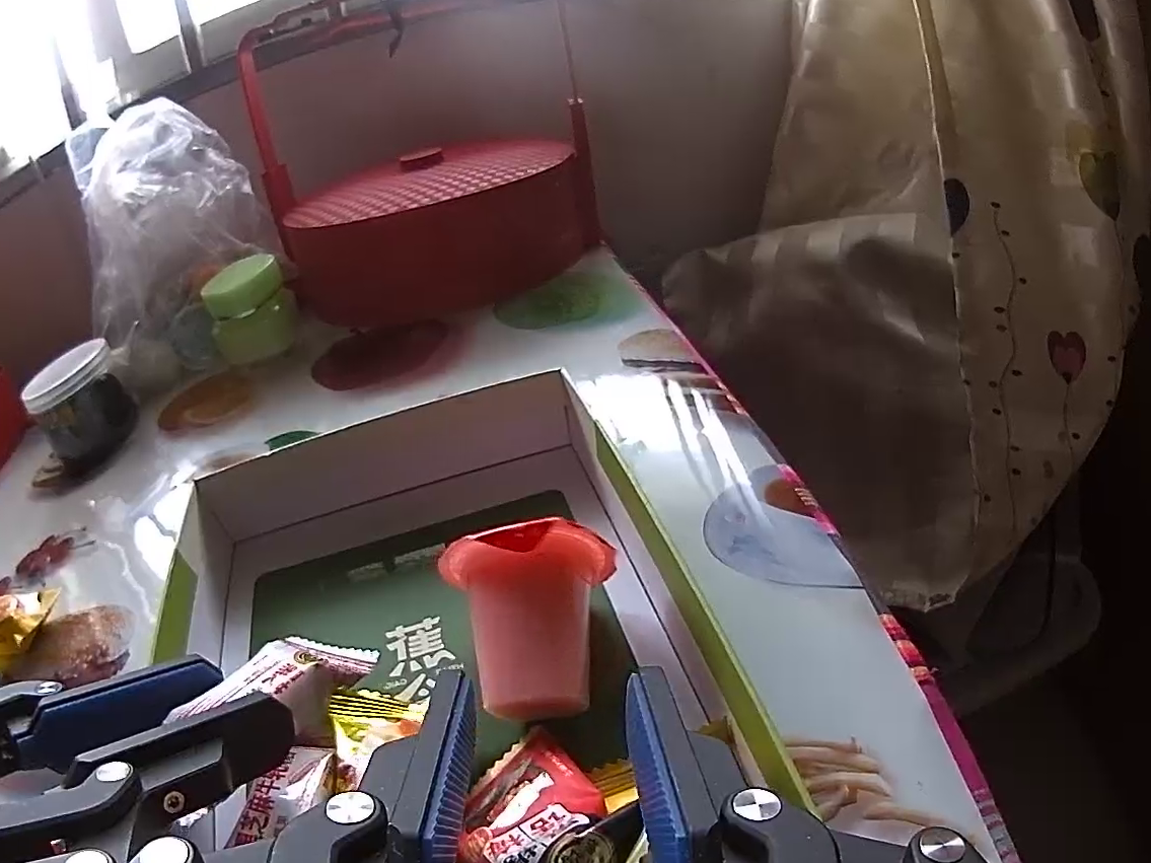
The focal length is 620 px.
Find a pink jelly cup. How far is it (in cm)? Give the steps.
Pixel: (526, 579)
Edge pixels: (518, 524), (566, 714)
Size in the image = √((566 - 518)² + (714 - 524)²) = 196 px
Real size ≈ 4.9 cm
Distance from the camera = focal length · real size / size in the image = 620 · 4.9 / 196 = 15.5 cm
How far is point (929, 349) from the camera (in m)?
0.405
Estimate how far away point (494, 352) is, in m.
0.320
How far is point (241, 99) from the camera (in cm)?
41.4
